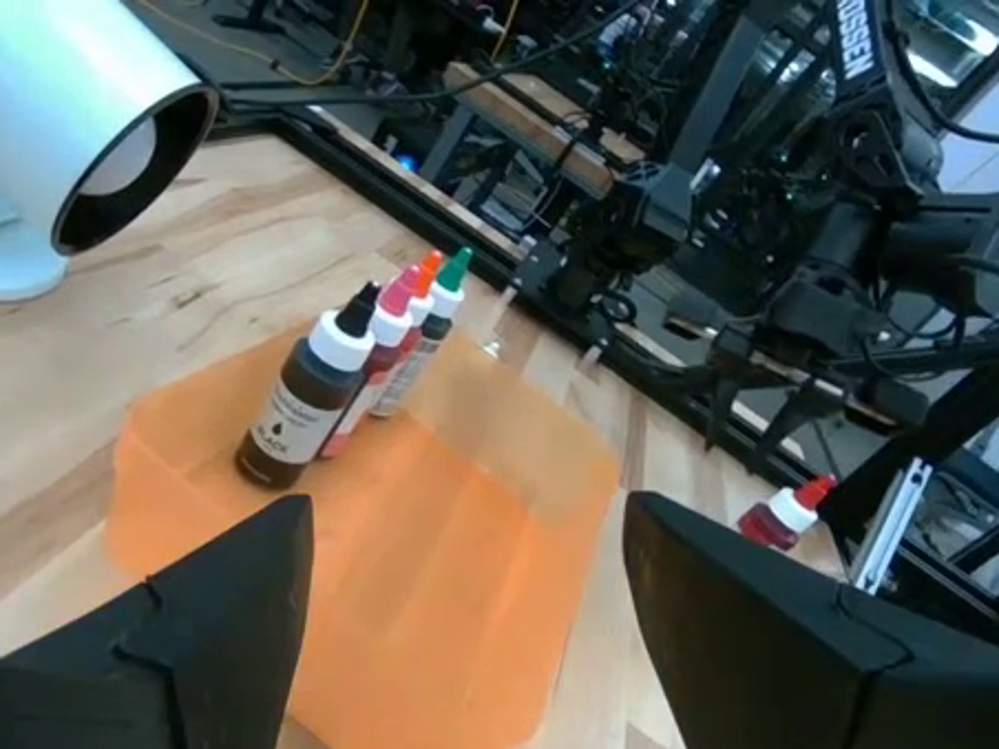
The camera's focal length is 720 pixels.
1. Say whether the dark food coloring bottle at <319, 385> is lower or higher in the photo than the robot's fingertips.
higher
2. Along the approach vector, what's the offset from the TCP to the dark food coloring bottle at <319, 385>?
21.9 cm
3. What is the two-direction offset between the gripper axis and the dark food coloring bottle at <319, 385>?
5.3 cm to the left, then 5.0 cm down
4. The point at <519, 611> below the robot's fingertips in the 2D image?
yes
